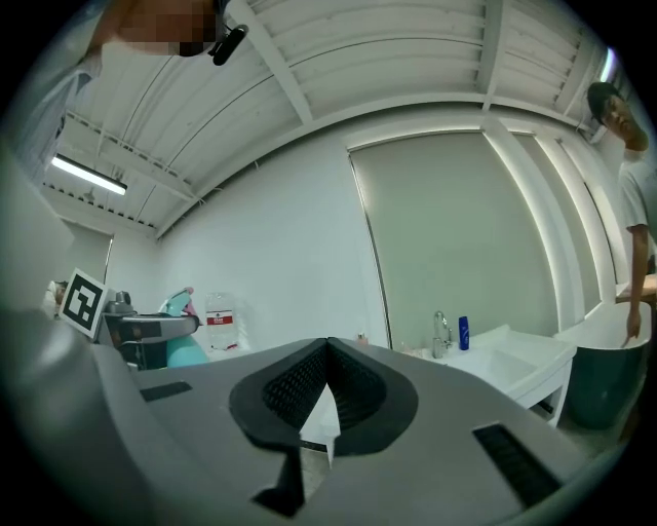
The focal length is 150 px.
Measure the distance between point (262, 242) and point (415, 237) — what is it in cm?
120.7

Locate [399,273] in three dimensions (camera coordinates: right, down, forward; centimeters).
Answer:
(48.8, 7.7, 100.0)

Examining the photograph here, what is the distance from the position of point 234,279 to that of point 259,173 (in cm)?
119.6

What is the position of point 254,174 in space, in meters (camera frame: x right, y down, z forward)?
(-0.861, -1.026, 1.560)

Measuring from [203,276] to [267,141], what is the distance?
165.1 centimetres

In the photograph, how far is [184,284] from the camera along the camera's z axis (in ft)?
5.514

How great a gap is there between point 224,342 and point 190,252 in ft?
5.182

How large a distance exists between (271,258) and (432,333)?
50.14 inches

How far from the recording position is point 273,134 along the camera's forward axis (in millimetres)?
1301

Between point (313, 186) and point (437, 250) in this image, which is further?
point (313, 186)

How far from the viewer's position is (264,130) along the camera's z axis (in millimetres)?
1279

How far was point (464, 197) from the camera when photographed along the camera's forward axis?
0.938 m

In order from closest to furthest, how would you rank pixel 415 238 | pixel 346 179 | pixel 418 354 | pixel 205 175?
pixel 418 354, pixel 415 238, pixel 346 179, pixel 205 175

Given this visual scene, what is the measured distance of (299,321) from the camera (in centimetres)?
99.4

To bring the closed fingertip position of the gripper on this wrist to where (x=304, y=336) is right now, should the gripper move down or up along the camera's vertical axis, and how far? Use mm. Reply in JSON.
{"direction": "down", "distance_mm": 435}

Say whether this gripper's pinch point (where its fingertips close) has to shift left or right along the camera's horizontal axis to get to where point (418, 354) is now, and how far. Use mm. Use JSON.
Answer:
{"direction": "right", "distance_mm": 485}

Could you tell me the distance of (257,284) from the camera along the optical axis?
118.4 centimetres

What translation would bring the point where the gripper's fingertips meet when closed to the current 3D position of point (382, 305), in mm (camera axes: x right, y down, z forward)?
(318, 195, 740)

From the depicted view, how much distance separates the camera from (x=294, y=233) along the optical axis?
1157 millimetres

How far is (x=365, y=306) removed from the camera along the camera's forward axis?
2.844 ft

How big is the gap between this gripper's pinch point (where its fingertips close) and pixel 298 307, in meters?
0.965

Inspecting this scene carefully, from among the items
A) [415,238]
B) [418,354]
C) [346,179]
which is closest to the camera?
[418,354]

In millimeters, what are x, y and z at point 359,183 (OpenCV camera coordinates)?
(275, -689, 1251)

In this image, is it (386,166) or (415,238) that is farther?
(386,166)

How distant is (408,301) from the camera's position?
37.15 inches

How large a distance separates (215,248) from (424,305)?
6.728ft
